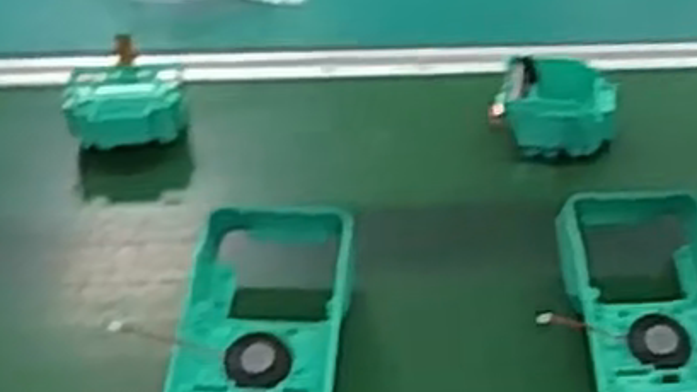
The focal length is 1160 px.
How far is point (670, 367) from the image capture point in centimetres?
60.0

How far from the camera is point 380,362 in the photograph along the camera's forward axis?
0.637 m

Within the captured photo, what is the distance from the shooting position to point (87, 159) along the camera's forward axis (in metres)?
0.807

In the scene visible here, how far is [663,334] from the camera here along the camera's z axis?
611mm

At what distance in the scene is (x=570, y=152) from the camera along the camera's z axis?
79.4 cm

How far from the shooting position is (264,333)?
62.0 cm

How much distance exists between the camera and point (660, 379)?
1.947ft

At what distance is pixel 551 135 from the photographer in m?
0.785

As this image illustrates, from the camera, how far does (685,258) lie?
2.216 feet
